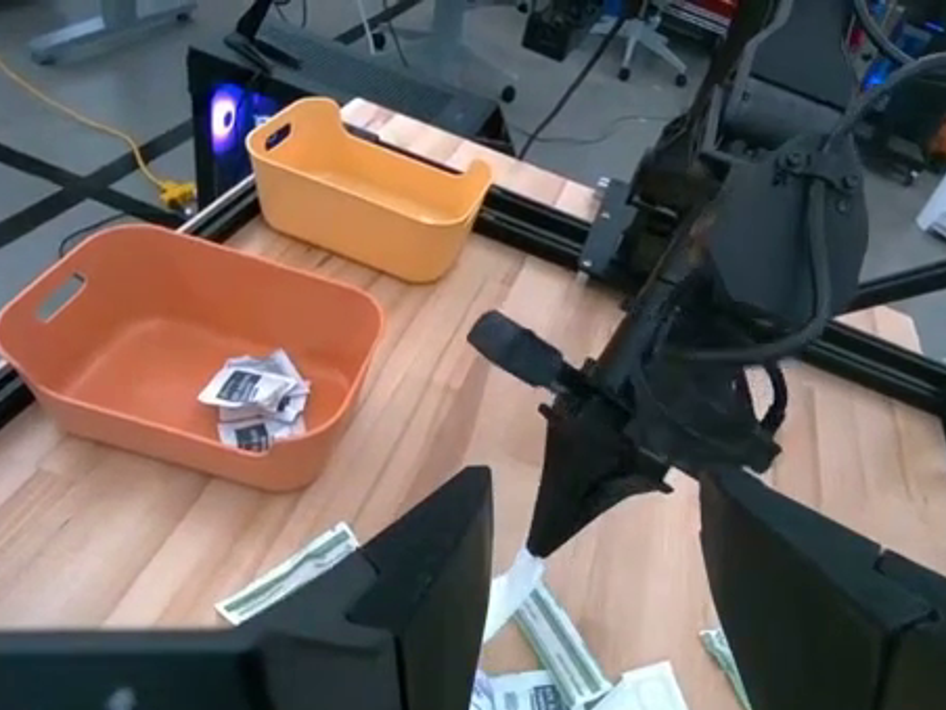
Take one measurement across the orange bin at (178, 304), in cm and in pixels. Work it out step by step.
Real size: about 15.3 cm
Edges: (150, 456), (211, 244)
Size in pixels = sqrt((211 - 150)^2 + (456 - 244)^2) = 221 px
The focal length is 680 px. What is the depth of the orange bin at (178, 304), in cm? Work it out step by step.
Depth = focal length * real size / size in pixels = 680 * 15.3 / 221 = 47.1 cm
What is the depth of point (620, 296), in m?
0.707
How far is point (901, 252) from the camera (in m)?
2.992
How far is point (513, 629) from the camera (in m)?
0.424
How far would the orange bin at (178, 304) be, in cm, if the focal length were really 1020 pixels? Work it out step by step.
Depth = focal length * real size / size in pixels = 1020 * 15.3 / 221 = 70.6 cm
